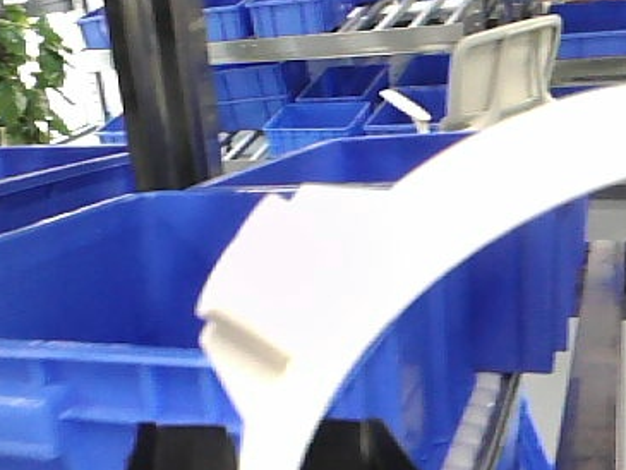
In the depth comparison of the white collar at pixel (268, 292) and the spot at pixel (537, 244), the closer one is the white collar at pixel (268, 292).
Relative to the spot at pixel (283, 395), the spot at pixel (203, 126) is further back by 94.7 cm.
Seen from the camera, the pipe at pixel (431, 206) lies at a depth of 9.8 cm.
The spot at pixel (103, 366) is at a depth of 32.8 cm.
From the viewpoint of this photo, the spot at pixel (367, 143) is 114.8 cm away.
